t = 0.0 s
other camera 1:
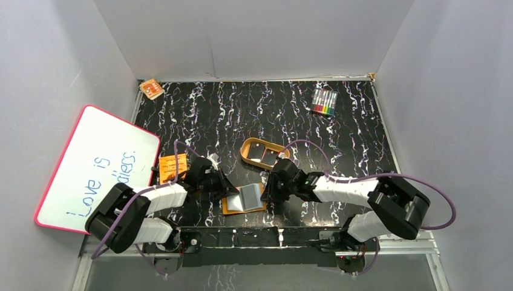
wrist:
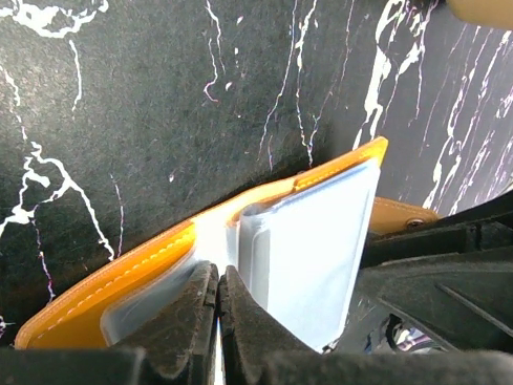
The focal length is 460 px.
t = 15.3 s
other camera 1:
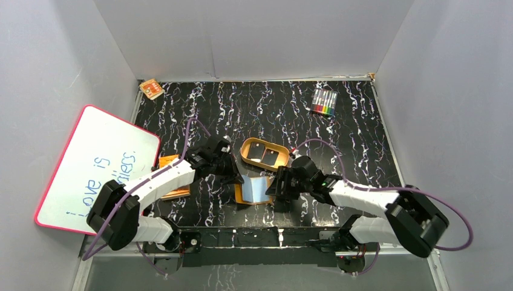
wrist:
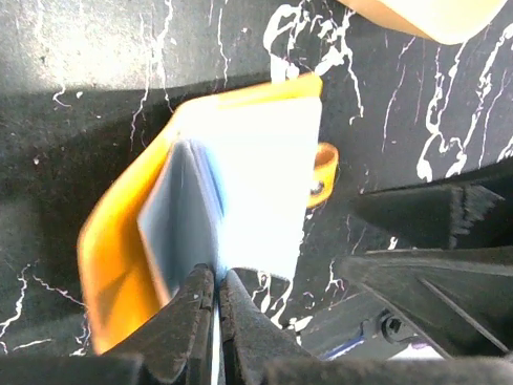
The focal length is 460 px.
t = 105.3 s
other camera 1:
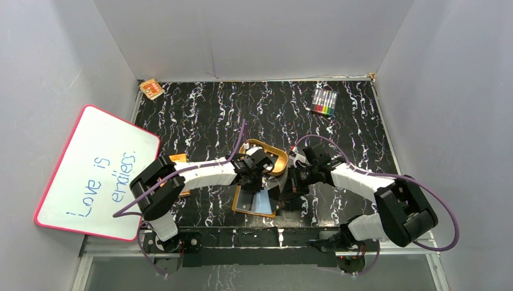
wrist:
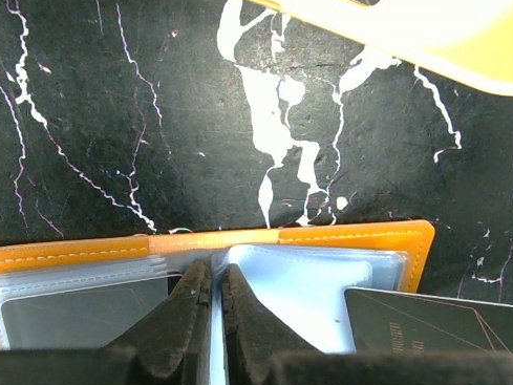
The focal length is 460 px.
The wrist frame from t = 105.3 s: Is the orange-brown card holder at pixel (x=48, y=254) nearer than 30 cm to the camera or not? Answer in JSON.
{"answer": true}
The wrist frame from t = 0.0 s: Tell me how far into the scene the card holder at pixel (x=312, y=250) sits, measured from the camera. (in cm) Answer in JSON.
{"answer_cm": 16.9}
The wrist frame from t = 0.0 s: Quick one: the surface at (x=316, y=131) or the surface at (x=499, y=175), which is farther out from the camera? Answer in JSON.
{"answer": "surface at (x=499, y=175)"}
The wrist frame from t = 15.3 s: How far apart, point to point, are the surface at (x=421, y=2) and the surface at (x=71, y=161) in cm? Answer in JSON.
{"answer_cm": 18.5}
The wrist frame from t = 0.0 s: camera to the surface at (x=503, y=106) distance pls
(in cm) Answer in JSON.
{"answer_cm": 42.5}
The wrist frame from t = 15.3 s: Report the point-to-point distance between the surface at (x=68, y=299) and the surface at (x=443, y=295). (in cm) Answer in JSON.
{"answer_cm": 17.1}
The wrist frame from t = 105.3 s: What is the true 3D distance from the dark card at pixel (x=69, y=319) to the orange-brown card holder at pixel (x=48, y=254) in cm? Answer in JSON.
{"answer_cm": 2.3}
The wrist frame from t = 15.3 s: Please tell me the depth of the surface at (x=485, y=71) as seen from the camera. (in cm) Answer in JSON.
{"answer_cm": 32.3}
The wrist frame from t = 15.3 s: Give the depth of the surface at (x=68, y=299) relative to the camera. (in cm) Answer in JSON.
{"answer_cm": 19.9}
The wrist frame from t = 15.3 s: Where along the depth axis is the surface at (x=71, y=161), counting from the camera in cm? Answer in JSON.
{"answer_cm": 17.1}
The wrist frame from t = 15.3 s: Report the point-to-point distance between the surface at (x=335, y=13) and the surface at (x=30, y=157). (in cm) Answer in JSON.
{"answer_cm": 14.9}
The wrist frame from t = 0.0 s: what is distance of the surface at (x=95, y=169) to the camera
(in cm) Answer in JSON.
{"answer_cm": 10.0}
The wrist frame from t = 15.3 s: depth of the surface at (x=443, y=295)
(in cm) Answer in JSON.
{"answer_cm": 20.9}
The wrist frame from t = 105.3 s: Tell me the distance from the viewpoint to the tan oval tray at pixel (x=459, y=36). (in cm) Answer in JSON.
{"answer_cm": 12.5}
